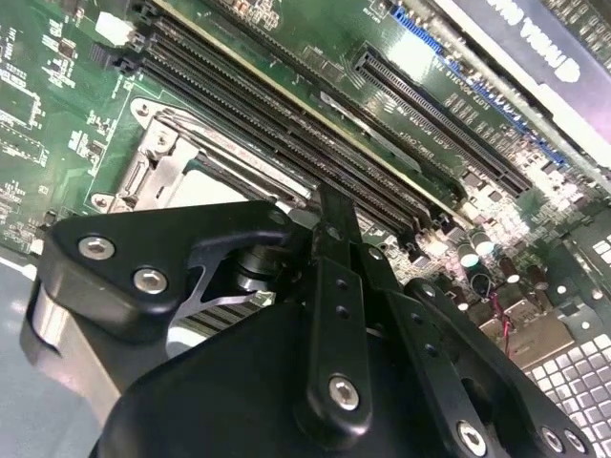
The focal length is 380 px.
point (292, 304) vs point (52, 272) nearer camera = Point (52, 272).
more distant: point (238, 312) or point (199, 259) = Point (238, 312).
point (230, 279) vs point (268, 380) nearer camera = Point (268, 380).
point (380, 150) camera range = 156 millimeters.
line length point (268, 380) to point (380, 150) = 113 millimeters.
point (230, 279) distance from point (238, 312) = 119 millimeters.
